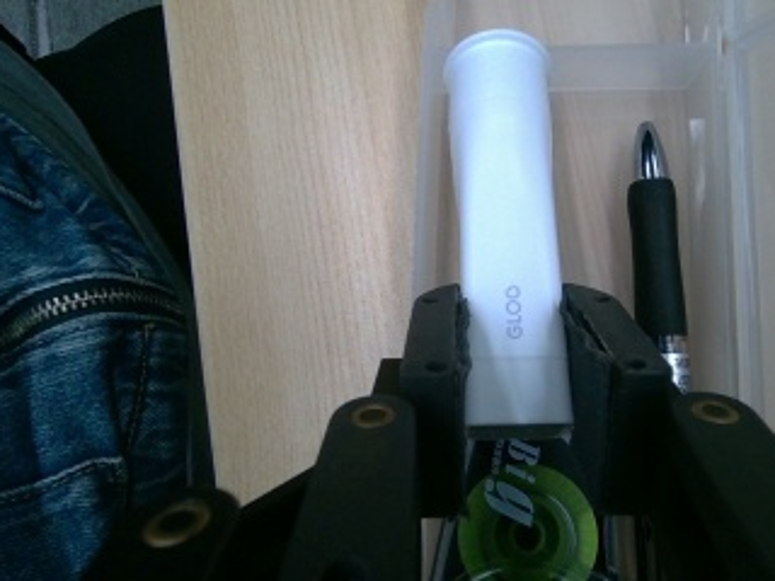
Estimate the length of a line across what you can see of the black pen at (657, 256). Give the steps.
Real size ≈ 1.0 cm
Endpoints: (632, 259), (676, 255)
Size in the image = √((676 - 632)² + (259 - 255)²) = 44 px
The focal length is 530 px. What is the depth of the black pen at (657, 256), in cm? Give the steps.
Distance from the camera = focal length × real size / size in the image = 530 × 1.0 / 44 = 12.0 cm
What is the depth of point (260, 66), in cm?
15.4
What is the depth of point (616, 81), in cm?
14.5
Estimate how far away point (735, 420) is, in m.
0.066
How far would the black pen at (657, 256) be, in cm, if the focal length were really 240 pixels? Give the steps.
Distance from the camera = focal length × real size / size in the image = 240 × 1.0 / 44 = 5.5 cm
